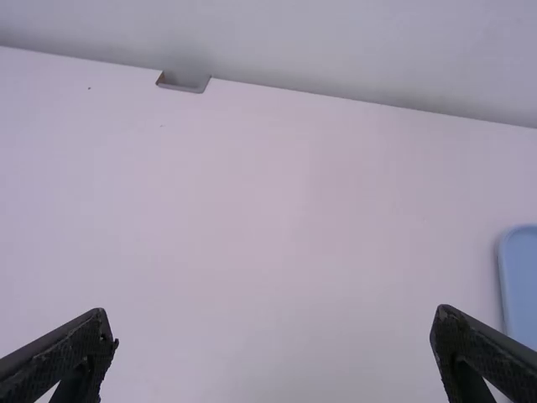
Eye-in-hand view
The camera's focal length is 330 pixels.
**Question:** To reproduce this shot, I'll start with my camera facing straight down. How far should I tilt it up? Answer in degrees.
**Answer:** 31°

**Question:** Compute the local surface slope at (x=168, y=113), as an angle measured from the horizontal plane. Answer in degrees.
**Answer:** 0°

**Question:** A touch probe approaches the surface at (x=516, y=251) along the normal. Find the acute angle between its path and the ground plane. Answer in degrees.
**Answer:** 82°

